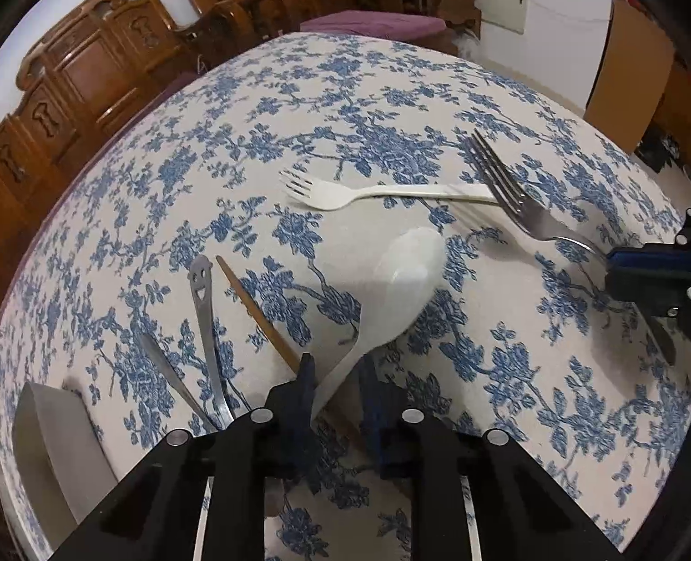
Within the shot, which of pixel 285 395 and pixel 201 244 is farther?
pixel 201 244

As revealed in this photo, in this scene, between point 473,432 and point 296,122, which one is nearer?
point 473,432

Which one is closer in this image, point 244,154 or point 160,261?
point 160,261

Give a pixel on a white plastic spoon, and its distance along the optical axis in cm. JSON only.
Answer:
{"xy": [397, 283], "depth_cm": 14.3}

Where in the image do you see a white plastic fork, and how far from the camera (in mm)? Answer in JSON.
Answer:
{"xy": [338, 194], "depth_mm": 175}

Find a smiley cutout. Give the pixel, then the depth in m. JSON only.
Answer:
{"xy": [203, 312], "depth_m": 0.154}

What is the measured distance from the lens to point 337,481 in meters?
0.107

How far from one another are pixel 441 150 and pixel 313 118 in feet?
0.385

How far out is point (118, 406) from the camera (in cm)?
13.4

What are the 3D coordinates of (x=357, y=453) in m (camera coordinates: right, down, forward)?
(0.006, 0.080, 0.112)

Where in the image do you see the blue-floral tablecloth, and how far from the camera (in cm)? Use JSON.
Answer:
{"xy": [384, 97], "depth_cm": 22.5}

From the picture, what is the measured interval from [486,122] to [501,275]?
6.05 inches

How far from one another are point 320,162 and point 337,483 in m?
0.203

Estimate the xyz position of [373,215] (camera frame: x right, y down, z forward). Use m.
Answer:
(0.017, -0.040, 0.166)

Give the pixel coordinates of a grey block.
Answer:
[56, 429]

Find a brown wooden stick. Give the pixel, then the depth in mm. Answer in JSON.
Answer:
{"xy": [256, 312], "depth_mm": 149}

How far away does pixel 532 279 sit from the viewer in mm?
134

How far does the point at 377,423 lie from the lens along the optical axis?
74 mm

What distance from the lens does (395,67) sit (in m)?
0.260

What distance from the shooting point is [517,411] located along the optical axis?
0.353 ft

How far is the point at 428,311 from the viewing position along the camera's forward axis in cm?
13.7

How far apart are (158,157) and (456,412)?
369mm

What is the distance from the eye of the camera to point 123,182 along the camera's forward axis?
0.820ft
